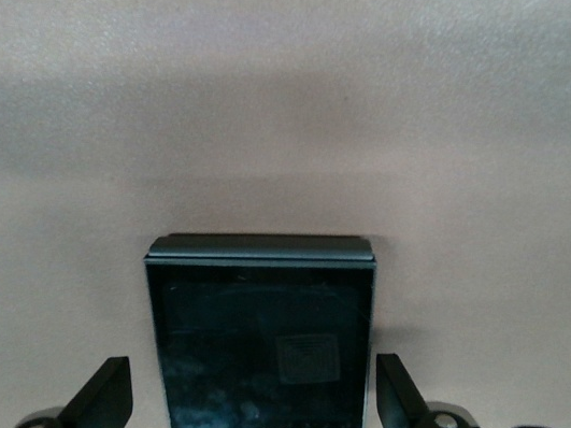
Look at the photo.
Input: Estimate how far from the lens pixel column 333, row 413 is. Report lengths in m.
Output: 0.142 meters
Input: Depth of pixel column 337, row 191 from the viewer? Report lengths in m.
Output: 0.132 meters
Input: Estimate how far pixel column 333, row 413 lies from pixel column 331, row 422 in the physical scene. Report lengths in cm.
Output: 0.4 centimeters
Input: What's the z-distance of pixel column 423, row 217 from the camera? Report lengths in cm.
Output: 13.3 centimeters
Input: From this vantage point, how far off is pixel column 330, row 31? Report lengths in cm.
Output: 11.7 centimeters
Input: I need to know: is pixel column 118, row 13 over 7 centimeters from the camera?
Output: yes
